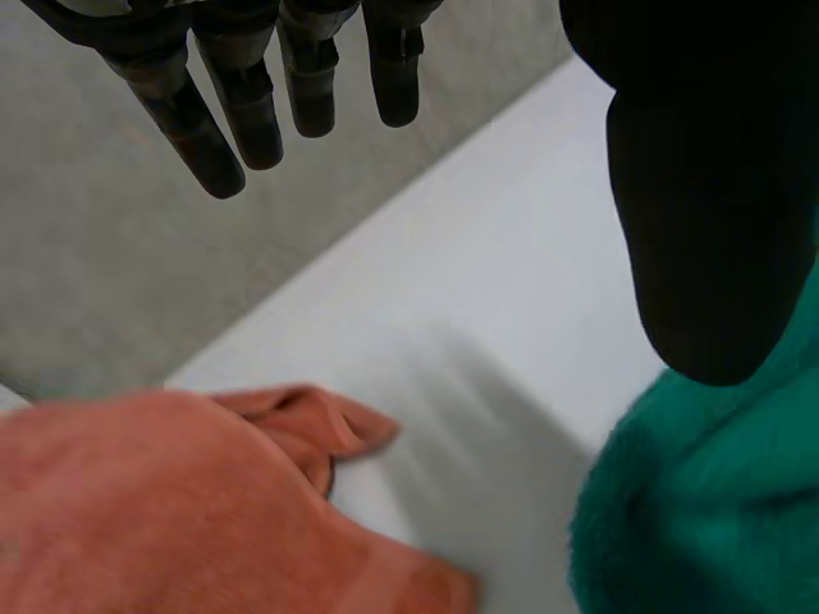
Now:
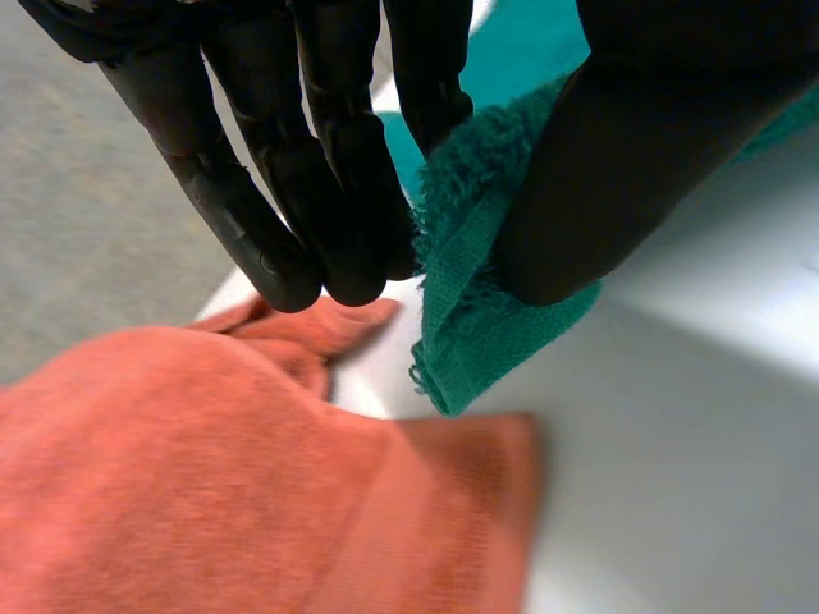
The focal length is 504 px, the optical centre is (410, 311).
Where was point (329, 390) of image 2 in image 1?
[330, 489]
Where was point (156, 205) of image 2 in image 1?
[200, 244]
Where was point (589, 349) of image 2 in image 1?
[525, 534]
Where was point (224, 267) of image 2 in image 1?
[246, 306]
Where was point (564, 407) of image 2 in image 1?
[499, 574]
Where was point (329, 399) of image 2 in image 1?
[329, 498]
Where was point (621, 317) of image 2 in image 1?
[551, 519]
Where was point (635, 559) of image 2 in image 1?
out of view
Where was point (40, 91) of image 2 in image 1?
[125, 136]
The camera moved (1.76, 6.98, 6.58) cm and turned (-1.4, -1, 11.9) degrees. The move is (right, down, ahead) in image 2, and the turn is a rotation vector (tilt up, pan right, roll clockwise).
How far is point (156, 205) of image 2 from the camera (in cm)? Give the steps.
In image 1: (200, 244)
Lens distortion: small
Without the rotation = (200, 244) rotated by (1.4, 1, -11.9) degrees = (199, 276)
Parallax in y = 276 − 205 = 71 px
Pixels from centre = 276 − 311 = -35 px
Depth = (focal length × move down − pixels from centre × move ahead) / parallax = (504 × 6.98 − (-35) × 6.58) / 71 = (3517.92 − (-230.3)) / 71 = 3748.22 / 71 = 52.8 cm
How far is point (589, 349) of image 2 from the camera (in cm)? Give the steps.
In image 1: (525, 534)
Lens distortion: small
Without the rotation = (525, 534) rotated by (1.4, 1, -11.9) degrees = (575, 491)
Parallax in y = 491 − 349 = 142 px
Pixels from centre = 491 − 311 = 180 px
Depth = (focal length × move down − pixels from centre × move ahead) / parallax = (504 × 6.98 − 180 × 6.58) / 142 = (3517.92 − 1184.4) / 142 = 2333.52 / 142 = 16.4 cm
